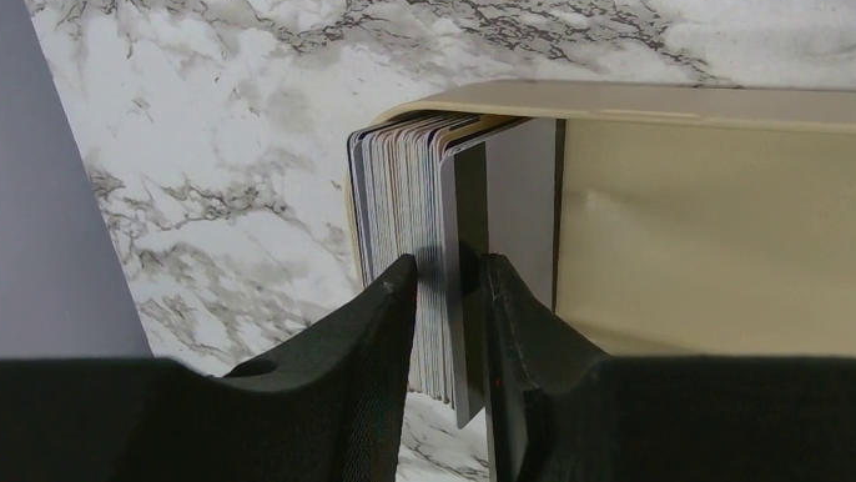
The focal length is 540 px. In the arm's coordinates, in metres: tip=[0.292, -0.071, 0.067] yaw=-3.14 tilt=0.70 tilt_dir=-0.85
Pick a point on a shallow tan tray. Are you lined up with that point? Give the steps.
Shallow tan tray: pixel (780, 216)
Spot straight below the gripper: (449, 265)
Offset right in the image: about 0.079 m
Offset up in the image: about 0.011 m
Image right, in the arm's axes = (cos(yaw), sin(yaw)) = (cos(-3.14), sin(-3.14)) = (-1.000, -0.002)
Image up, in the arm's axes = (-sin(yaw), cos(yaw)) = (0.002, -1.000)
Move = offset right * image right + offset up * image up = 0.079 * (-1.000, -0.002) + 0.011 * (0.002, -1.000) = (-0.079, -0.011) m
New position = tip + move = (0.292, -0.071) + (-0.079, -0.011) = (0.213, -0.082) m
Distance to move = sqrt((-0.079)^2 + (-0.011)^2) = 0.080 m
Lined up (within 0.02 m)? 0.080 >= 0.02, so no
